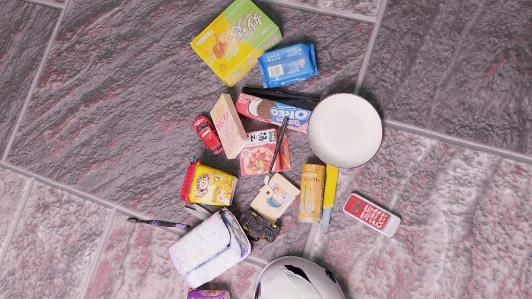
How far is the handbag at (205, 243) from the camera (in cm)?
95.7
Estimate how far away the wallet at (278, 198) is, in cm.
99.3
